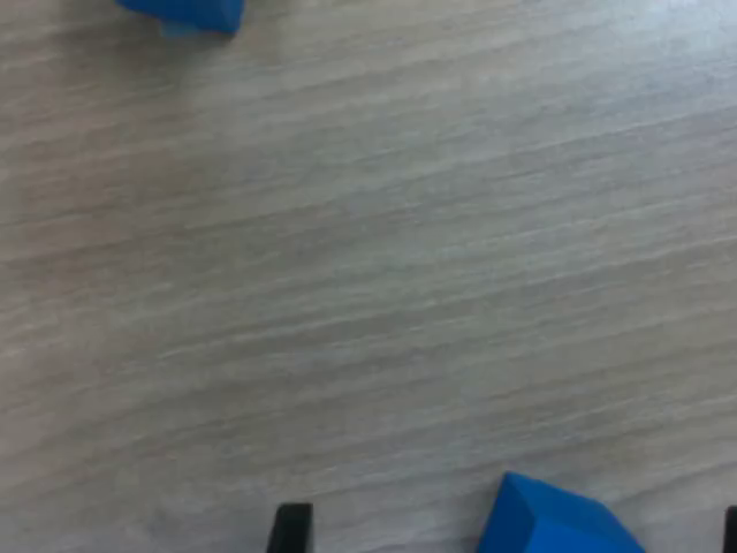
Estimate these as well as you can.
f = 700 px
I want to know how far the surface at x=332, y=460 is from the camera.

16.4 centimetres

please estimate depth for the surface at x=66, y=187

15.3 centimetres

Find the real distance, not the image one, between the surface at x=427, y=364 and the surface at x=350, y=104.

6.1 centimetres

